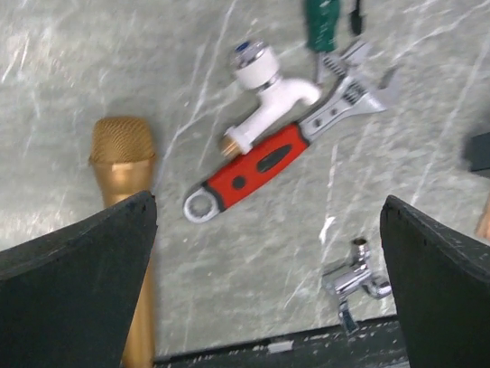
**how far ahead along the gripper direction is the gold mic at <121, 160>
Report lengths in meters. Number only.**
0.093

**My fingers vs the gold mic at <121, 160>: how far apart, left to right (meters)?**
left: 0.113

